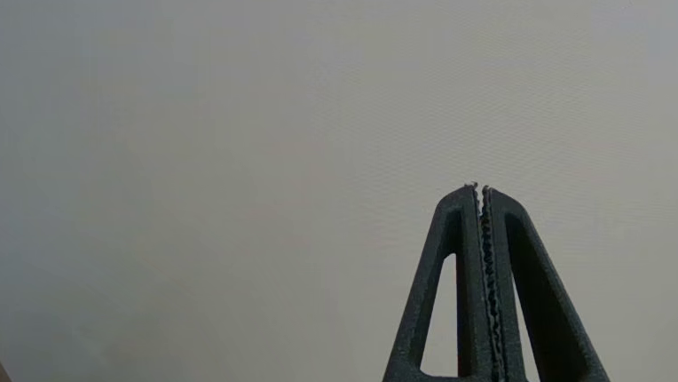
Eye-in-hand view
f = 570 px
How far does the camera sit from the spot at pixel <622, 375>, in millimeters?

about 604 mm

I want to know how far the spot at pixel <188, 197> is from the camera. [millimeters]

about 551 mm

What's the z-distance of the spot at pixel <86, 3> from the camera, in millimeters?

about 470 mm

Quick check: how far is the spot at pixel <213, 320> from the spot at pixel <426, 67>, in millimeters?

about 361 mm

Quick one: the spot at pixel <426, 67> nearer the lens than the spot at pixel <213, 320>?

yep

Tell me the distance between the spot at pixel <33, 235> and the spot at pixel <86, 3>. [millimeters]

about 253 mm

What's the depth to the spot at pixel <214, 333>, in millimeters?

about 647 mm

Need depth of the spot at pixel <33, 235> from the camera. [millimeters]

about 605 mm

